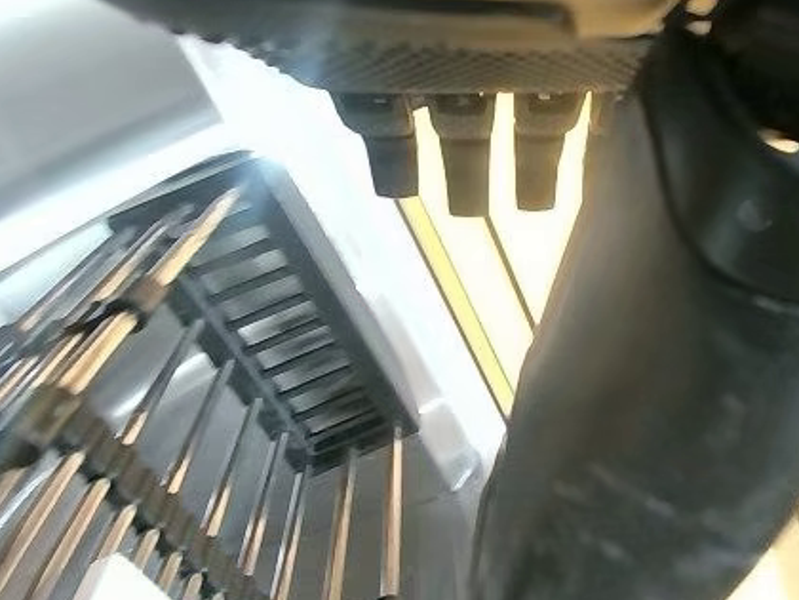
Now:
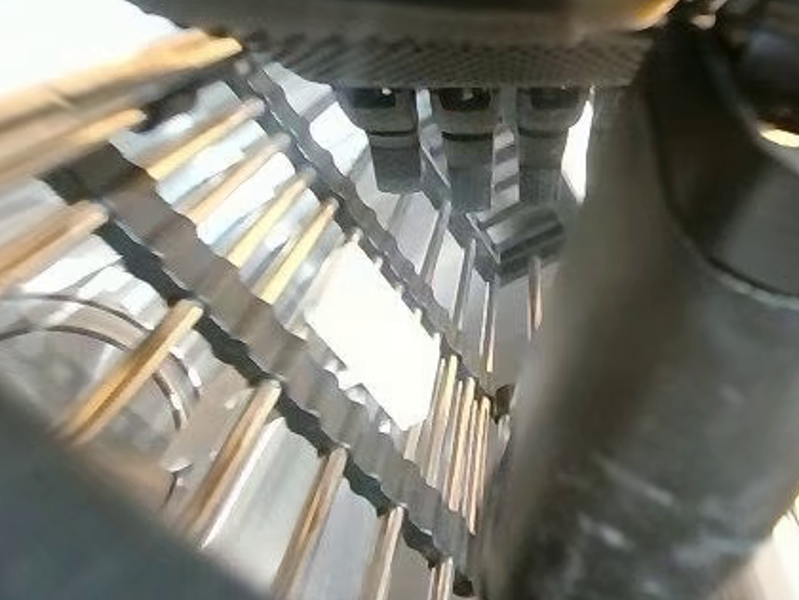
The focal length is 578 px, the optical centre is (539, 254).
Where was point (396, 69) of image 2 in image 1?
on the gripper
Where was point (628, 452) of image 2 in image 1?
on the gripper
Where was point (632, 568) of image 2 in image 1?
on the gripper
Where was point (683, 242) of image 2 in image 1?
on the gripper
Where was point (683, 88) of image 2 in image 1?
on the gripper
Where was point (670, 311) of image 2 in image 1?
on the gripper
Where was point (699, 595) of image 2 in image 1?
on the gripper
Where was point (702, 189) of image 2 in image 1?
on the gripper
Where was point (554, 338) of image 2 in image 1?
on the gripper
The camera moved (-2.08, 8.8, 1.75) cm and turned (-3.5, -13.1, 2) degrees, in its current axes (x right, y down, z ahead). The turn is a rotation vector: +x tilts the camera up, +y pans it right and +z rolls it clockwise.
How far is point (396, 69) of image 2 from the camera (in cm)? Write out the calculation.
Match in image 1: it moves with the camera, so can't triangulate
Depth ≈ 7.7 cm
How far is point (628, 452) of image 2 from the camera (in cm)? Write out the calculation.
Match in image 1: it moves with the camera, so can't triangulate
Depth ≈ 6.2 cm
